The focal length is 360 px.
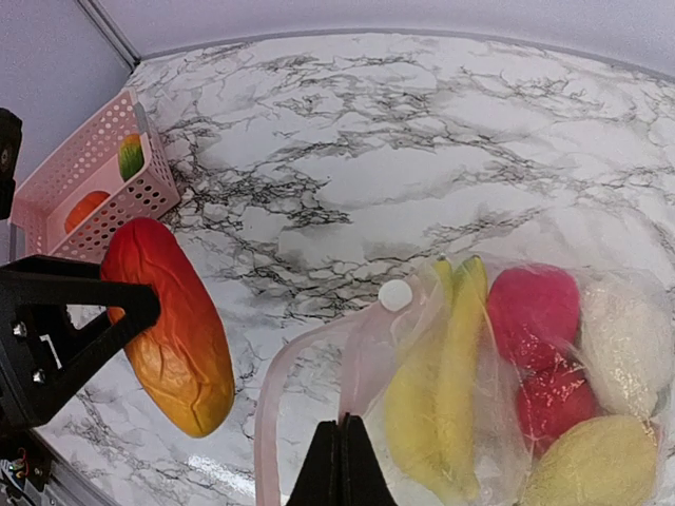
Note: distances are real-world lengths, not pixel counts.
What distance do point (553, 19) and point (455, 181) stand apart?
0.319 m

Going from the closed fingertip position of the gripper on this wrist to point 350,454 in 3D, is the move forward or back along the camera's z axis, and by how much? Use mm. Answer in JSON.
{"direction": "back", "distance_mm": 22}

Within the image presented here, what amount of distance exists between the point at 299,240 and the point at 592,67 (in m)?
0.467

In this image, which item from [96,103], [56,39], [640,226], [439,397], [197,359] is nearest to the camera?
[197,359]

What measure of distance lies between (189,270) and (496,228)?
27.9 centimetres

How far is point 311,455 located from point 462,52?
20.12 inches

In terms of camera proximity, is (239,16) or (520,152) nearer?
(520,152)

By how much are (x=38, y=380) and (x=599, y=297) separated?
12.30 inches

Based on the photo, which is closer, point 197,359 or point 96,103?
point 197,359

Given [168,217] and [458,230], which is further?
[168,217]

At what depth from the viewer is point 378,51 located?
1.511ft

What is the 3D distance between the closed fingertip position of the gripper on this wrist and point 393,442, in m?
0.168

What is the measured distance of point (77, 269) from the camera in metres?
0.164

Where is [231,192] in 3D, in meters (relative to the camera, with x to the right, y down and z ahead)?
(-0.117, -0.069, 0.418)

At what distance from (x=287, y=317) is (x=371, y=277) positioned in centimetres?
8.8

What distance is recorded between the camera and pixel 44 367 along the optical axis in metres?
0.113

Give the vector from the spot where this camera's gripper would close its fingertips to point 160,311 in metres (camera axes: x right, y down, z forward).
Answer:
(-0.078, -0.024, 0.056)

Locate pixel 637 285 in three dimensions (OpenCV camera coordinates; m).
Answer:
(0.299, 0.034, 0.264)

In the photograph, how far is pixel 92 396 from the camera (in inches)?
14.06

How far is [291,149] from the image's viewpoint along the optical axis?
0.422 metres

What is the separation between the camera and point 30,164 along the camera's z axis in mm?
521

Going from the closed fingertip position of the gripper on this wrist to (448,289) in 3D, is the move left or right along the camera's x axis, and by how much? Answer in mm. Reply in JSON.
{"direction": "right", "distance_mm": 80}

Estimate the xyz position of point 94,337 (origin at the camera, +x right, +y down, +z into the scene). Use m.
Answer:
(-0.116, 0.043, 0.151)

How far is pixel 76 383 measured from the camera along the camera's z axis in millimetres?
120

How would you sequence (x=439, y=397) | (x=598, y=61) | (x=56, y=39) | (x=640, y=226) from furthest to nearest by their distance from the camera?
(x=56, y=39)
(x=598, y=61)
(x=640, y=226)
(x=439, y=397)

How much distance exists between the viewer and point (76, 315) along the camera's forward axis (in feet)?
1.348

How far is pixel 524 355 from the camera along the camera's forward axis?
0.212 m
